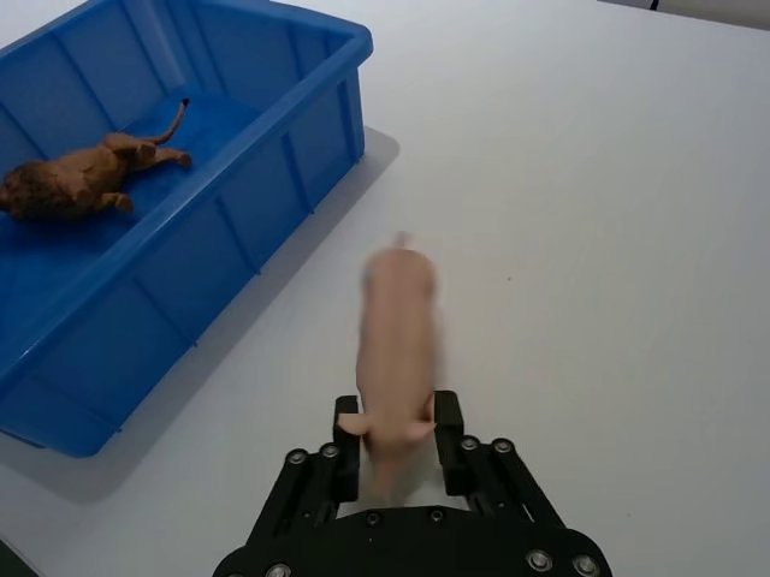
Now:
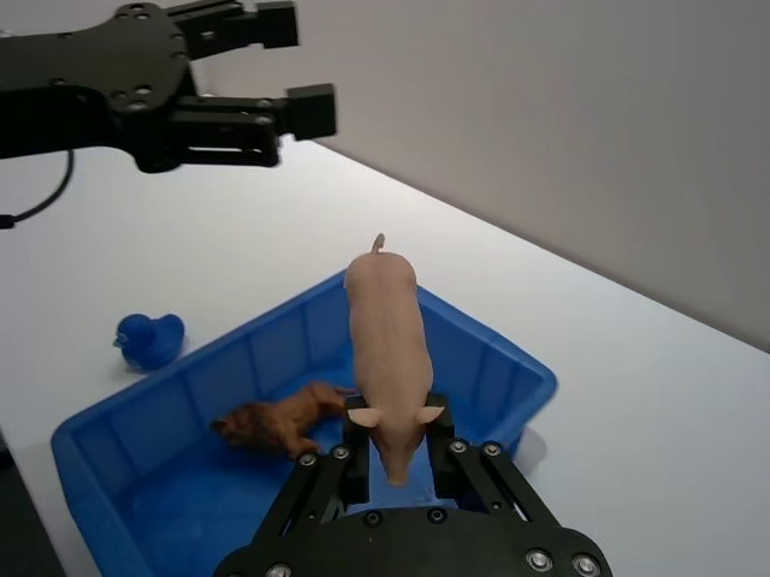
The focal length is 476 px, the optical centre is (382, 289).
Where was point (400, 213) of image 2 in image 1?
out of view
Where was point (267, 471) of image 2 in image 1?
[74, 239]
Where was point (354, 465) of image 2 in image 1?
on the gripper
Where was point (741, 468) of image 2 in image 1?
[606, 115]
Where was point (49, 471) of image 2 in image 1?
out of view
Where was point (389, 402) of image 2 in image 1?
moved
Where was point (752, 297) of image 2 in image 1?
out of view
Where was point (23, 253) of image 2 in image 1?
out of view
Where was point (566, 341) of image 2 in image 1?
[419, 45]
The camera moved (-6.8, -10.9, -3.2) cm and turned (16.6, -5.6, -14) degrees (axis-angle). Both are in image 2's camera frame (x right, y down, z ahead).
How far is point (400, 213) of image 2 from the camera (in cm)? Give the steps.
Match in image 1: out of view, so can't triangulate
Depth by eye: about 59.0 cm
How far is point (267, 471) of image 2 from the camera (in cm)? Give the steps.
Match in image 1: (74, 239)
Lens distortion: small
Corrected for the turn = (74, 239) rotated by (-16.6, 5.6, 14) degrees = (142, 312)
Disparity in y = 312 - 471 = -159 px
Pixels from centre = 312 - 289 = 23 px
Depth = (focal length * move down - pixels from centre * move ahead) / disparity = (476 * (-10.9) - 23 * (-3.2)) / (-159) = (-5188.4 - (-73.6)) / (-159) = -5114.8 / (-159) = 32.2 cm
